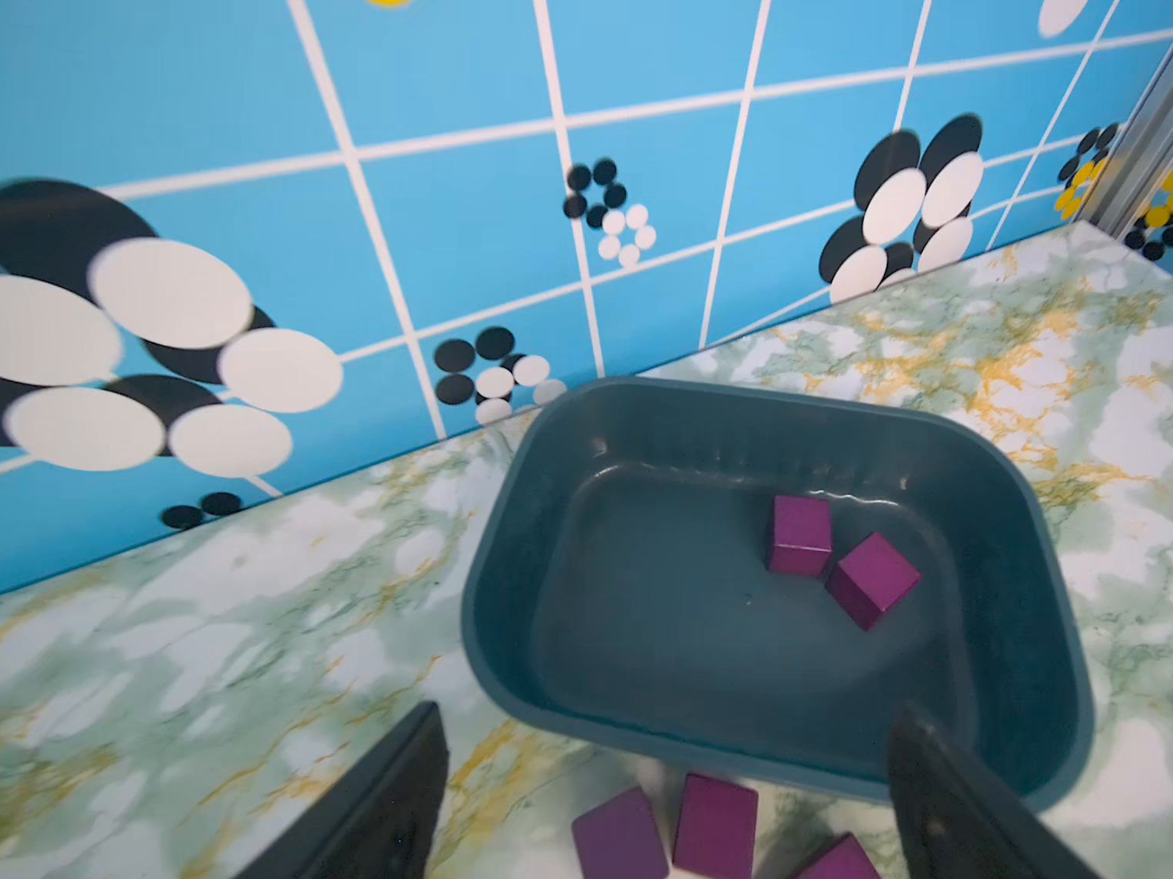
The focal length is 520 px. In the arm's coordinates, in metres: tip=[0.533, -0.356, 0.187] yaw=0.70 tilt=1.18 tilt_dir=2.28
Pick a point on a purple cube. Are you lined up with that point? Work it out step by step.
Purple cube: at (719, 806)
Spot straight below the gripper: (660, 826)
Error right in the image ≈ 0.023 m
Error up in the image ≈ 0.006 m
Image right, in the arm's axes = (cos(yaw), sin(yaw)) = (cos(0.70), sin(0.70)) = (0.765, 0.644)
Image up, in the arm's axes = (-sin(yaw), cos(yaw)) = (-0.644, 0.765)
Move = error right × image right + error up × image up = 0.023 × (0.765, 0.644) + 0.006 × (-0.644, 0.765) = (0.014, 0.019) m
Goal = tip + move = (0.533, -0.356) + (0.014, 0.019) = (0.547, -0.337) m
Distance to move = √(0.014² + 0.019²) = 0.024 m
Lined up (within 0.02 m)? 0.024 ≥ 0.02, so no
